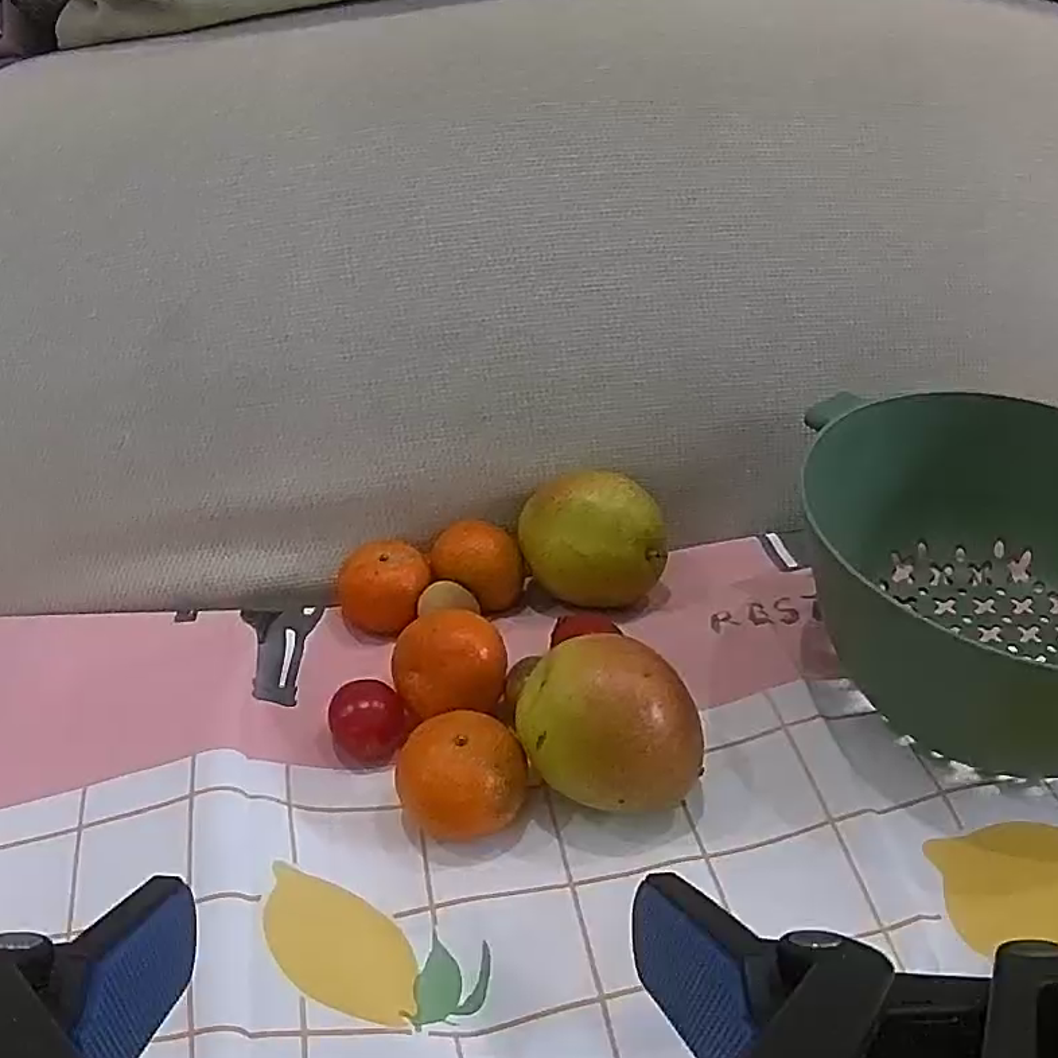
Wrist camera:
**Question:** Two claims: the colander at (x=1030, y=586) is to the left of the pear at (x=611, y=731), or the colander at (x=1030, y=586) is to the right of the pear at (x=611, y=731), from the camera's view. Which direction appears in the false claim: right or left?
Options: left | right
**Answer:** left

**Question:** For a person facing the camera, which one is on their left, the pear at (x=611, y=731) or the colander at (x=1030, y=586)?
Options: the colander | the pear
**Answer:** the colander

